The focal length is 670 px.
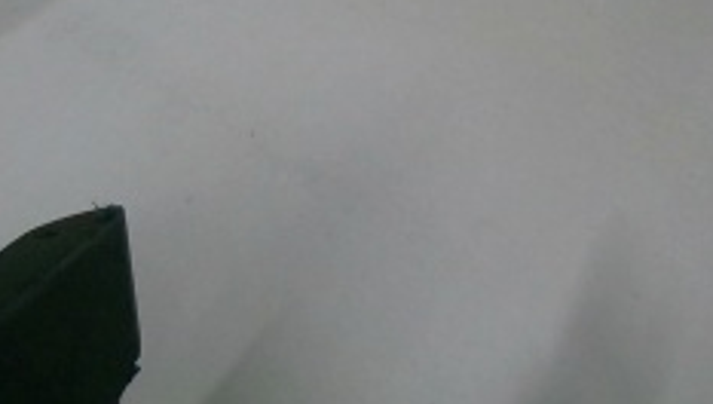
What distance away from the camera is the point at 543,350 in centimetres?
12.8

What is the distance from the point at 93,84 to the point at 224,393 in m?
0.08

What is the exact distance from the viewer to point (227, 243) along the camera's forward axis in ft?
0.44

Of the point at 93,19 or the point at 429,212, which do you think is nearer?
the point at 429,212

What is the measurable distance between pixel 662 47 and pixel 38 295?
0.17 metres

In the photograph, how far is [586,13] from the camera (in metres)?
0.19

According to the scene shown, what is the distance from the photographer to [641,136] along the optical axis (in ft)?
0.53

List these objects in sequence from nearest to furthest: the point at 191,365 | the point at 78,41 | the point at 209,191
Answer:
the point at 191,365, the point at 209,191, the point at 78,41

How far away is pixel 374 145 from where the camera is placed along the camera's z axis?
0.15m

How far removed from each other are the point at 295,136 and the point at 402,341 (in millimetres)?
54

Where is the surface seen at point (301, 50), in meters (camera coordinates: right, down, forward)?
(-0.014, -0.038, 0.168)

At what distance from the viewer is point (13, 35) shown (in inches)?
6.35

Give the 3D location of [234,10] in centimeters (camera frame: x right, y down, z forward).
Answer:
(-3.2, -5.0, 17.4)

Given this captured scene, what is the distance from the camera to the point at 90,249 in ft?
0.25

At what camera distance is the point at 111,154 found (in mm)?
145

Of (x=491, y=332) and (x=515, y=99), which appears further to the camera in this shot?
(x=515, y=99)

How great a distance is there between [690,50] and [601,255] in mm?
81

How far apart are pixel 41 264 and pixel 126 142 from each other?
0.256 feet

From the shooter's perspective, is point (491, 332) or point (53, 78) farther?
point (53, 78)

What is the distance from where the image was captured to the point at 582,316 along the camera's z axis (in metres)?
0.13

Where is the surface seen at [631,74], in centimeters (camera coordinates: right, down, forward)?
(7.5, -3.5, 17.5)

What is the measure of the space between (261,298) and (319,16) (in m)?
0.08

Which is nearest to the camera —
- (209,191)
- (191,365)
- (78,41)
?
(191,365)
